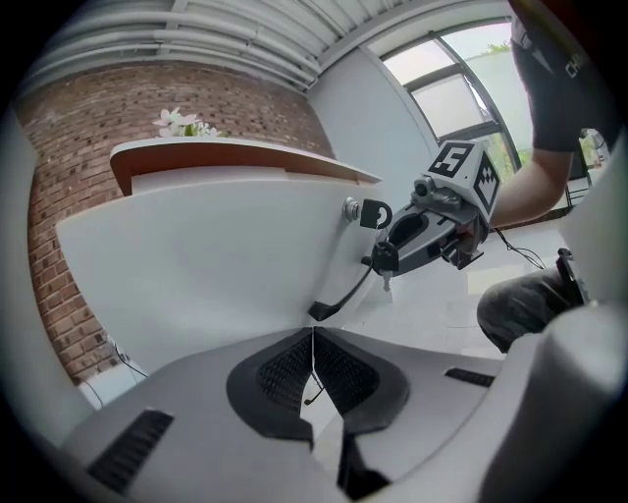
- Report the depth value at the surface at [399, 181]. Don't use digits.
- one hundred forty-eight centimetres
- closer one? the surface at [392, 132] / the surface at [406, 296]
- the surface at [406, 296]
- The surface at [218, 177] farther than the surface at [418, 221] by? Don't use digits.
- six centimetres
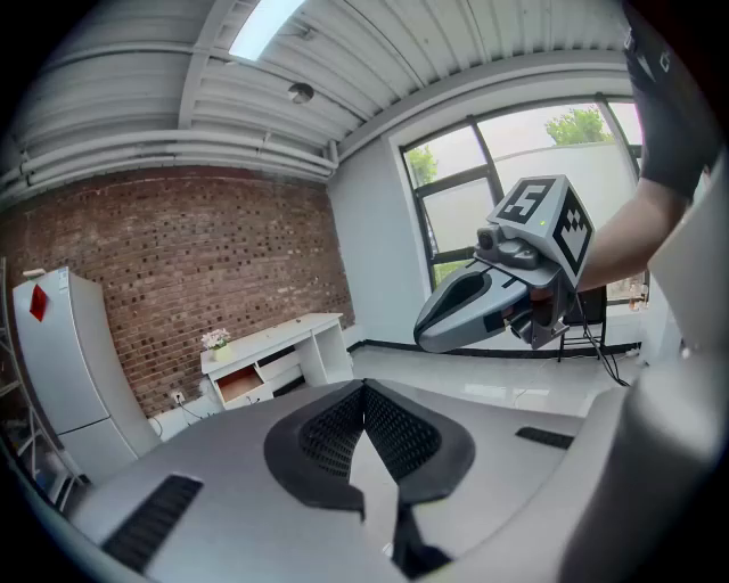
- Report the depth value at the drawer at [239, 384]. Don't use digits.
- one hundred one centimetres
